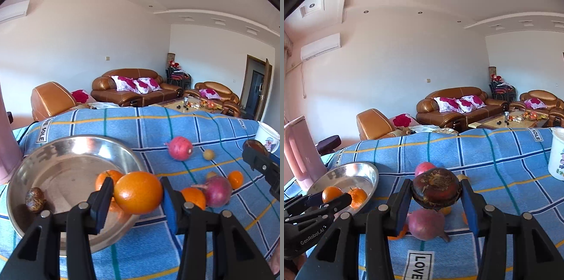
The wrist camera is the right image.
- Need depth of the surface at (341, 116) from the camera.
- 2.00 metres.
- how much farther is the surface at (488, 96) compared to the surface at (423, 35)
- 1.34 metres.
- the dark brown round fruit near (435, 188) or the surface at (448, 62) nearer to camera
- The dark brown round fruit near (435, 188).
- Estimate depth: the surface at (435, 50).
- 2.57 metres.
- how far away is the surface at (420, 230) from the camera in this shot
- 0.14 metres.
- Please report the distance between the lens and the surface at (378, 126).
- 1.23 metres.
